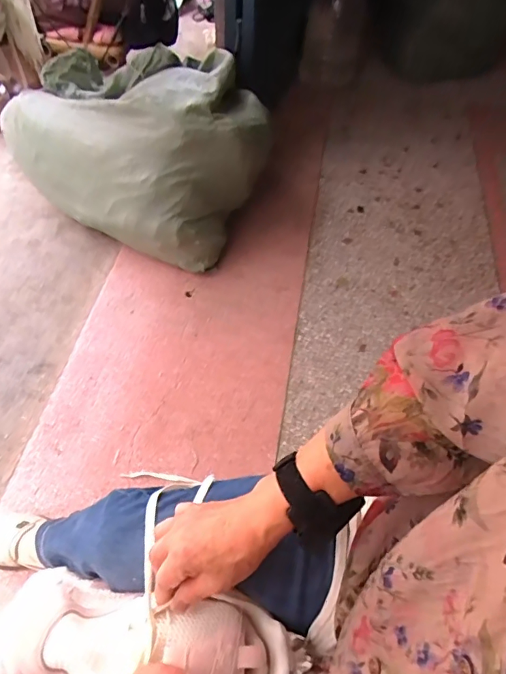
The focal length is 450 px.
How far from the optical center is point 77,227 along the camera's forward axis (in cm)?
130.3

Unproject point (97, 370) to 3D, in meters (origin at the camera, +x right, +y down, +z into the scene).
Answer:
(-0.356, 0.076, 1.030)

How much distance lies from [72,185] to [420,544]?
1.124 m

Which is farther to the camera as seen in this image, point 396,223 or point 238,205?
point 396,223

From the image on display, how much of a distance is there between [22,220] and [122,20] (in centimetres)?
69.2

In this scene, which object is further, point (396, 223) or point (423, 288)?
point (396, 223)

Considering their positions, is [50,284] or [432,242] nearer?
[50,284]

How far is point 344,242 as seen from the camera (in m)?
1.319

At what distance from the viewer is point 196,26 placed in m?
2.084

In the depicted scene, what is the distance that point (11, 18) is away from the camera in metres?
1.346

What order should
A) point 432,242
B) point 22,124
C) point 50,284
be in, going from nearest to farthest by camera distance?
1. point 22,124
2. point 50,284
3. point 432,242

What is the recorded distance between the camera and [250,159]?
1.103 metres

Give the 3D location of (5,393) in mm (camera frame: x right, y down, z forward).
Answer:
(-547, 124, 1004)

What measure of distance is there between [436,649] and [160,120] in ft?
3.345

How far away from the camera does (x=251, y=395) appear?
100.7cm

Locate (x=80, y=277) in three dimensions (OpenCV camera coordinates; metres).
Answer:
(-0.460, -0.160, 1.198)

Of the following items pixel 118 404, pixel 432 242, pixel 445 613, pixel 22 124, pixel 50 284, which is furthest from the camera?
pixel 432 242

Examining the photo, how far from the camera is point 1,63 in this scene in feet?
4.624

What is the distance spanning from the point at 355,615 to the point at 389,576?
0.177 feet

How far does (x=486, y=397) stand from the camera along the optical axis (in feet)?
0.903

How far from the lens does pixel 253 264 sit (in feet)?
4.049

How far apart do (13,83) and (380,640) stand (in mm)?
1866

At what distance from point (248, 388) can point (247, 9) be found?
3.111 ft
